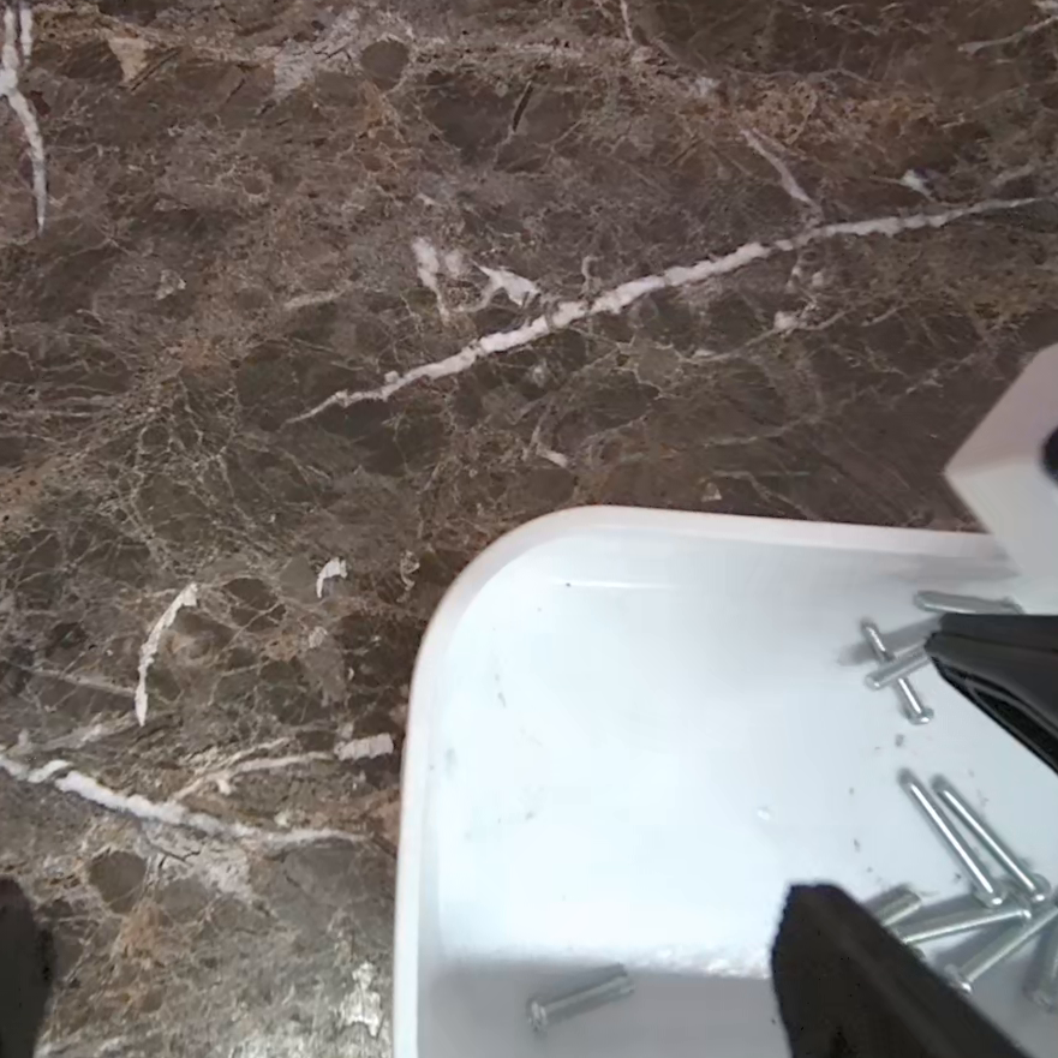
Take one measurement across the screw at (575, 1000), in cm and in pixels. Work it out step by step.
Actual span ≈ 3.3 cm
Opposite edges: (528, 1019), (631, 978)
Span in pixels = sqrt((631 - 528)^2 + (1019 - 978)^2) = 111 px
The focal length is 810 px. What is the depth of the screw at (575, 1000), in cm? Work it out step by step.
Depth = focal length * actual span / span in pixels = 810 * 3.3 / 111 = 24.1 cm
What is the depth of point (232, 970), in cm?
23.9
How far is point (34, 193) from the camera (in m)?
0.259
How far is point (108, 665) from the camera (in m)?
0.245
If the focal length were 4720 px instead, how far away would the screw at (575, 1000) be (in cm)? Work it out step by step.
Depth = focal length * actual span / span in pixels = 4720 * 3.3 / 111 = 140.3 cm
